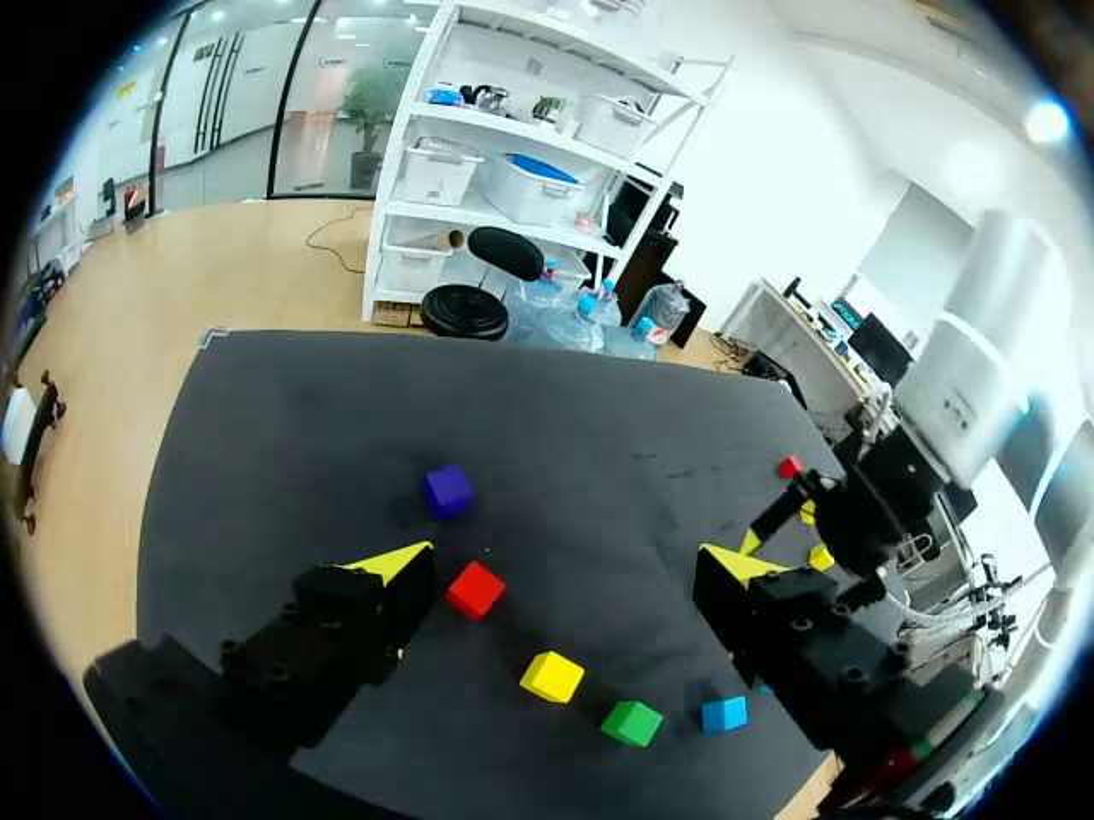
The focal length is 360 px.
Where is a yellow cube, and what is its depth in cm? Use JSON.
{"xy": [552, 675], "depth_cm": 19.8}
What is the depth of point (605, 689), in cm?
22.6
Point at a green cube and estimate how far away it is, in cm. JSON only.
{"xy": [633, 721], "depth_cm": 18.8}
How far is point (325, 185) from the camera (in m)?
2.023
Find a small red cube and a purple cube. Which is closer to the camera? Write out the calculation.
Small red cube: at (476, 588), depth: about 22.2 cm
Purple cube: at (450, 494), depth: about 26.3 cm
Depths: 22.2 < 26.3
Closer to the camera: small red cube
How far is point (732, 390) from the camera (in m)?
0.665
